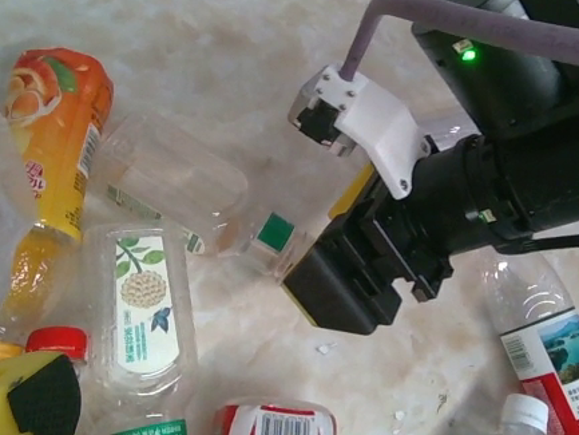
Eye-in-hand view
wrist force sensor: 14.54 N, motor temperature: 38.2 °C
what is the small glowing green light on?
the black robot arm

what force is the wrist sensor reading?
the wrist force sensor reads 14.54 N.

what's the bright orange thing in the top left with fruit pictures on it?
a drink bottle

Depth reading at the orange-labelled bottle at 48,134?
32 cm or so.

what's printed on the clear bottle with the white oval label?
a round beige fruit with leaves

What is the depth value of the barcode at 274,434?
Estimated at 29 cm.

